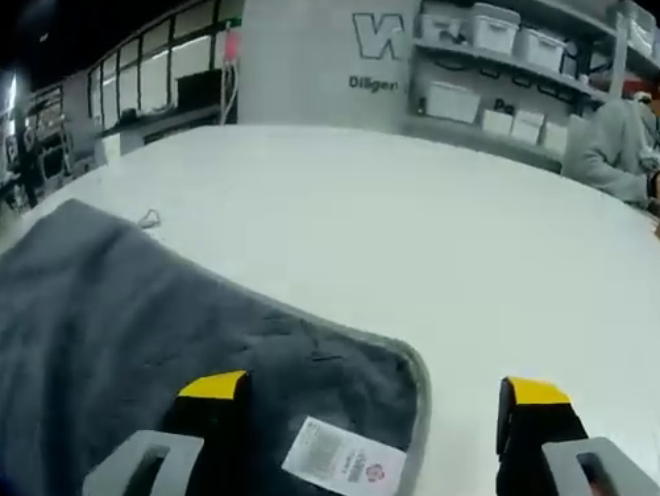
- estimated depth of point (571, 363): 13 cm
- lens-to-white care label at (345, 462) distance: 10 cm
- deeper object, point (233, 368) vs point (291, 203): point (291, 203)
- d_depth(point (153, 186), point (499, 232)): 13 cm
